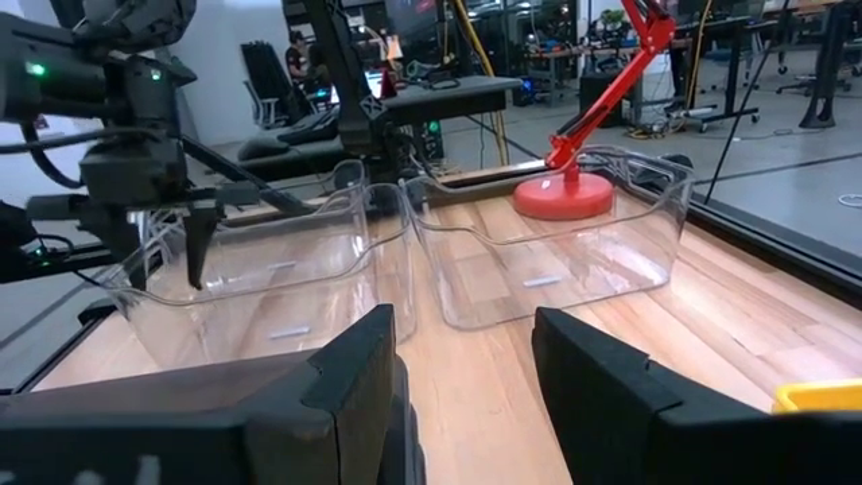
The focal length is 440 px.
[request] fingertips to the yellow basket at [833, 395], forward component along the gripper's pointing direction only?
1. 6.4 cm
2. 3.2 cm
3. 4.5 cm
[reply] 1
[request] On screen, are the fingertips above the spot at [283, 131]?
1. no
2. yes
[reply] 1
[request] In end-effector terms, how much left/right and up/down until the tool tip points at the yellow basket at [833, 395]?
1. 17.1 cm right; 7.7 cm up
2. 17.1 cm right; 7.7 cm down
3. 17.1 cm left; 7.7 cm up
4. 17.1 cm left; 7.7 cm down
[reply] 2
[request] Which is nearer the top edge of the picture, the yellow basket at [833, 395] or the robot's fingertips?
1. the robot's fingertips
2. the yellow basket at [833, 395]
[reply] 1
